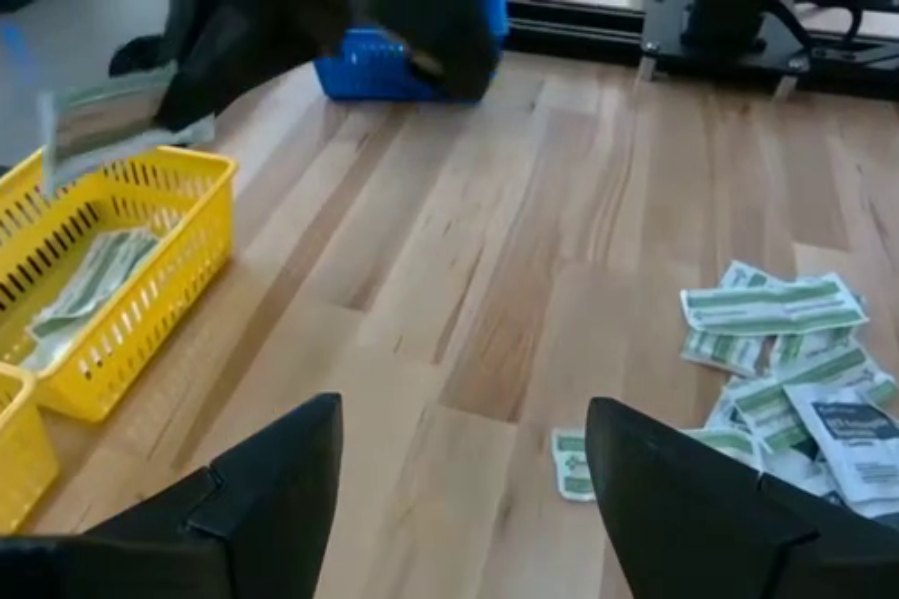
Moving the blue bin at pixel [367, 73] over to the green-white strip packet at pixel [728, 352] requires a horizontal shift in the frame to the right.
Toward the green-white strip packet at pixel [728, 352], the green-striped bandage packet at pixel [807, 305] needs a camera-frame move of 5.3 centimeters left, 2.4 centimeters down and 1.9 centimeters back.
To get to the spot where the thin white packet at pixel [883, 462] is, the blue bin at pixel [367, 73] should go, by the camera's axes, 23.6 centimeters right, 25.2 centimeters down and 19.9 centimeters back.
